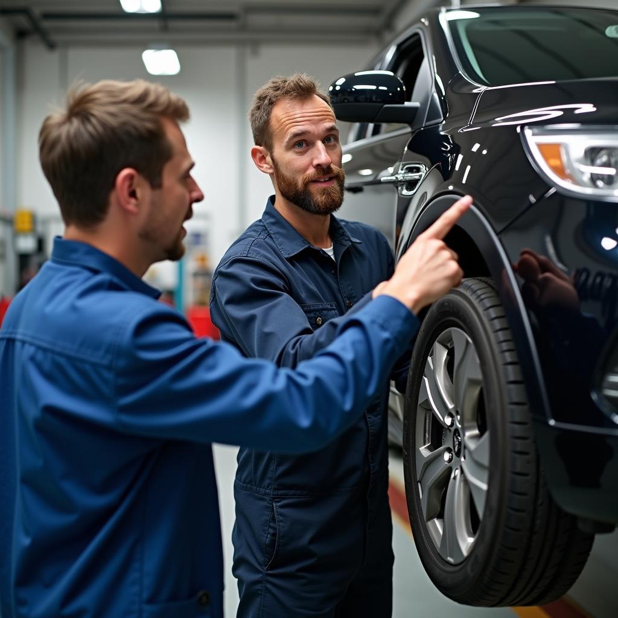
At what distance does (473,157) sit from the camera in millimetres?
1487

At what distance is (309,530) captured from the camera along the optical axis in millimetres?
1608

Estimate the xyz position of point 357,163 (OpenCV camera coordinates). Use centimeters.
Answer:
(16, -49, 251)

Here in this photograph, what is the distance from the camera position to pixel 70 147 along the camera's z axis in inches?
41.4

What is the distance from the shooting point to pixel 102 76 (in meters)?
11.0

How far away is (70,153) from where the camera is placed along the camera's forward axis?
105 cm

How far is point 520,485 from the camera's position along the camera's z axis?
1.30m

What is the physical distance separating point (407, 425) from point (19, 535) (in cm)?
93

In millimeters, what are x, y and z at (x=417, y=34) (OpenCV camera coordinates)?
(339, -854, 2322)

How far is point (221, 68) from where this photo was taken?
439 inches

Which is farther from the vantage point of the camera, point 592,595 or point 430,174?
point 592,595

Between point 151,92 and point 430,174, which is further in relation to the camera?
point 430,174

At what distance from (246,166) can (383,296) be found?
402 inches

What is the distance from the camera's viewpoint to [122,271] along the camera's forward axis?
1101mm

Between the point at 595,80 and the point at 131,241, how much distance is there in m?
0.87

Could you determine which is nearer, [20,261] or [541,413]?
[541,413]

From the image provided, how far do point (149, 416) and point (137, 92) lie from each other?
472mm

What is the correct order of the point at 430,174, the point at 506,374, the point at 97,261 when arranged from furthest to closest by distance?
the point at 430,174
the point at 506,374
the point at 97,261

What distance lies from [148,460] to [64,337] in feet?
0.78

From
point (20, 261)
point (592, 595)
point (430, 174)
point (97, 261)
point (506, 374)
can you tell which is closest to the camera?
point (97, 261)

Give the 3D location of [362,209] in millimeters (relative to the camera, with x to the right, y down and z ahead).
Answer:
(178, -332, 2482)

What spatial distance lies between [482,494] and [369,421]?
356mm

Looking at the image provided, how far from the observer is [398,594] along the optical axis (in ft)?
7.89
